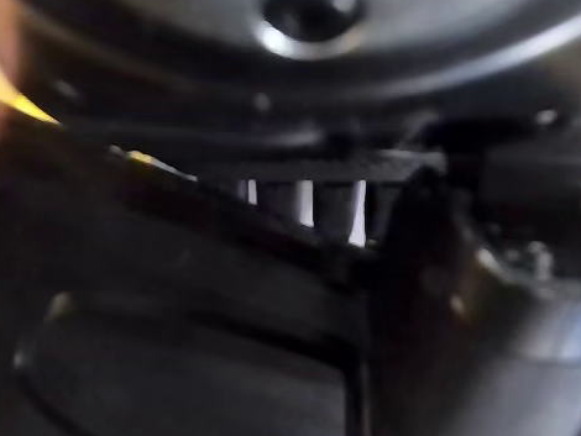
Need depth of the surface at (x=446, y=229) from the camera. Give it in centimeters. 5.0 centimeters or so.
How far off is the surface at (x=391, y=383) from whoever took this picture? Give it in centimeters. Depth: 5.9 centimeters.
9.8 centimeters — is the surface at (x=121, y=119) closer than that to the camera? Yes.
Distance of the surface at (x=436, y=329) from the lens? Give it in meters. It's about 0.050 meters away.
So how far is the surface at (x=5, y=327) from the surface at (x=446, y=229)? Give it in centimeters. About 10.8 centimeters apart.
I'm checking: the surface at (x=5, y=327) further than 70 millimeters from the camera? Yes.
